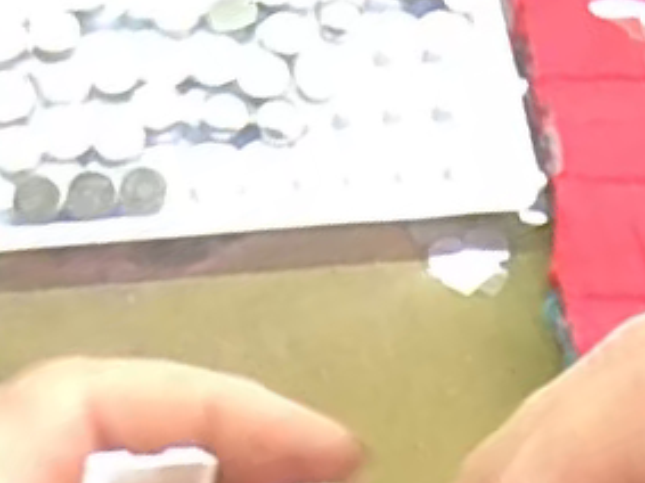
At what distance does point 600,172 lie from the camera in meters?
0.301

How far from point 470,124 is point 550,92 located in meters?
0.022

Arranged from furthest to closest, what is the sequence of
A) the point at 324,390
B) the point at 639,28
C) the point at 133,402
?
the point at 639,28
the point at 324,390
the point at 133,402

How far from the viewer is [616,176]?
301 millimetres

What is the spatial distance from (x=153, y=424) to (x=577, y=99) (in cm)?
16.2

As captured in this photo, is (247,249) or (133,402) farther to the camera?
(247,249)

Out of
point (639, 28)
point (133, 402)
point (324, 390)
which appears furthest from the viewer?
point (639, 28)

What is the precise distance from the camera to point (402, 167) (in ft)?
0.978

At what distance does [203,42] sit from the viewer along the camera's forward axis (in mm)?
301

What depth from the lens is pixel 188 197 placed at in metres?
0.291

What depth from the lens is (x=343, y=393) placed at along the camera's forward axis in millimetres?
281

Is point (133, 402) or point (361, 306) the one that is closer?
point (133, 402)

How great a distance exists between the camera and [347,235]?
11.66 inches

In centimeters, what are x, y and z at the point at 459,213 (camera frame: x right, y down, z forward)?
(3.1, -0.6, 29.7)

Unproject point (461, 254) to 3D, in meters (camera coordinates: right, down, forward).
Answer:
(0.031, 0.003, 0.297)

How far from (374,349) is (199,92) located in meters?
0.070

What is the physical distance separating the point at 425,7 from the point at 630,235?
0.237ft

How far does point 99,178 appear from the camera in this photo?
0.924 feet

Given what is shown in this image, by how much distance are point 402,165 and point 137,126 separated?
0.198ft

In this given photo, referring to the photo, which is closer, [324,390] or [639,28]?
[324,390]

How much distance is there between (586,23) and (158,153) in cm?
10.9

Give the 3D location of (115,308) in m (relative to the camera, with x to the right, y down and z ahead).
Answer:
(-0.045, 0.015, 0.283)

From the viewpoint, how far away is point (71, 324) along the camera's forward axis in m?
0.281
